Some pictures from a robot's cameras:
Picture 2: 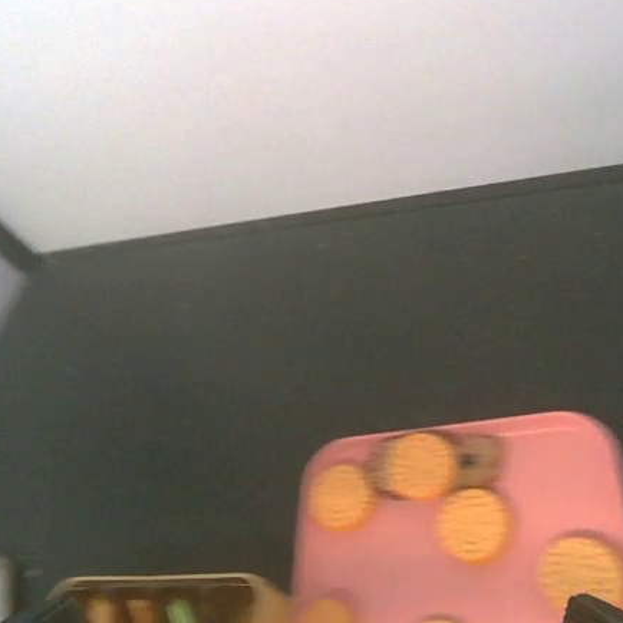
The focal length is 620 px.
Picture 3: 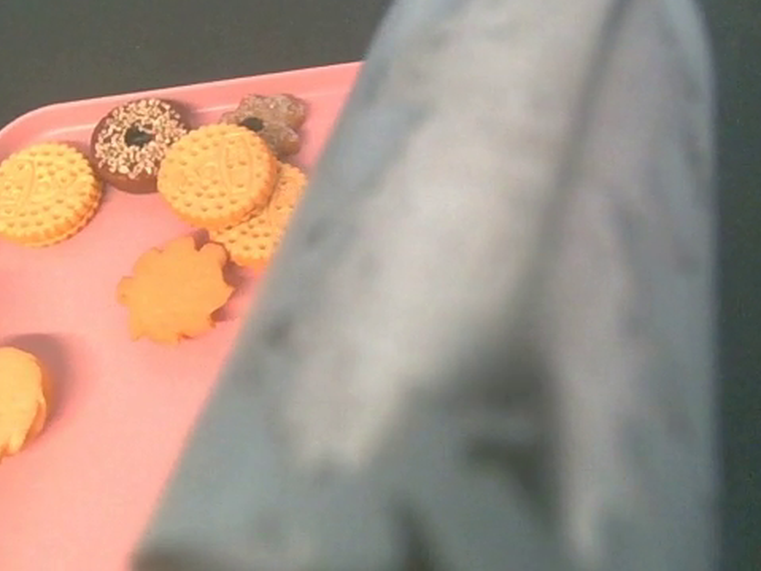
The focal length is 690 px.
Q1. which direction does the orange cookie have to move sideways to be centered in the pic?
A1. Right

